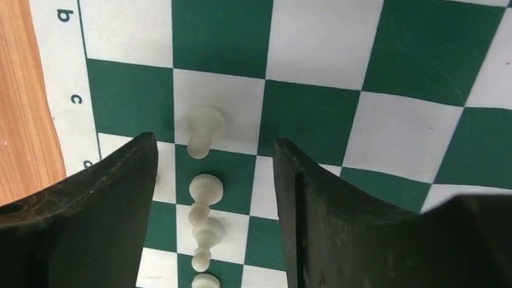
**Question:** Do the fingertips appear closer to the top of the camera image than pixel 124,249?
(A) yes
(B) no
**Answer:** A

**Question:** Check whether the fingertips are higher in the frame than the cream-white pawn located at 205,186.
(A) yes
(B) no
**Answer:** A

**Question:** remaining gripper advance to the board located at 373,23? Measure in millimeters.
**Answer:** 20 mm

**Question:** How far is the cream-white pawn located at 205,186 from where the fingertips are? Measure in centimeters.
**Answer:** 2.9 cm

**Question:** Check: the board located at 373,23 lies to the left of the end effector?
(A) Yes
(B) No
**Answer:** B

